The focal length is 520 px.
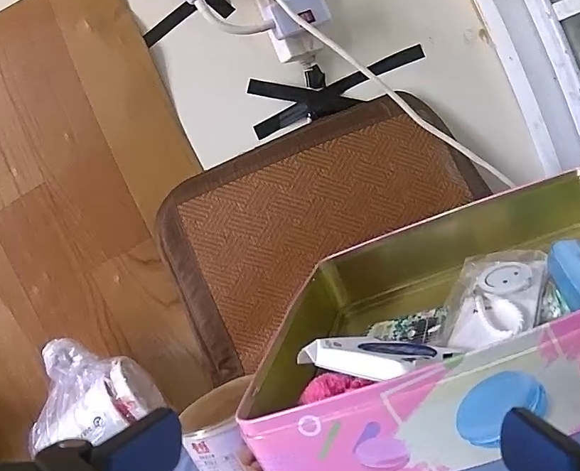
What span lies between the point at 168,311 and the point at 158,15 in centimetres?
35.8

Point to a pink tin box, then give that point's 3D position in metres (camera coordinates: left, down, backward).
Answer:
(495,394), at (-0.100, 0.077, -0.238)

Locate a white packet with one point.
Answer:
(498, 298)

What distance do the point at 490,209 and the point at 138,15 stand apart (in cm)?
46.4

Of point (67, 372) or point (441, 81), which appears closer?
point (67, 372)

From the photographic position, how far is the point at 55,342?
550 mm

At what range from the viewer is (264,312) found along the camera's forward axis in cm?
57.9

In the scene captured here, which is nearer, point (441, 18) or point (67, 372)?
point (67, 372)

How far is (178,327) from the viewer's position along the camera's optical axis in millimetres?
619

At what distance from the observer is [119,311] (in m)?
0.61

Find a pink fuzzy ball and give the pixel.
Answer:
(335, 385)

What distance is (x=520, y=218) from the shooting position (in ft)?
1.65

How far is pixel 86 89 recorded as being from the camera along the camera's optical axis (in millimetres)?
585

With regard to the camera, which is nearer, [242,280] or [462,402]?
[462,402]

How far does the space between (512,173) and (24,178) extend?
0.62 meters

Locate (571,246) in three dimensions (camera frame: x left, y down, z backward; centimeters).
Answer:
(-20.2, 0.5, -34.6)

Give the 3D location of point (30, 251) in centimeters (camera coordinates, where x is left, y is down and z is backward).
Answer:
(31.9, 1.2, -59.5)

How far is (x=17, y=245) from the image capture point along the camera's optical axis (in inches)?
23.32

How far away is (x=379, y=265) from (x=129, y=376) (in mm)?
289

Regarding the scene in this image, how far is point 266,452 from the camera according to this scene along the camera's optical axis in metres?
0.28
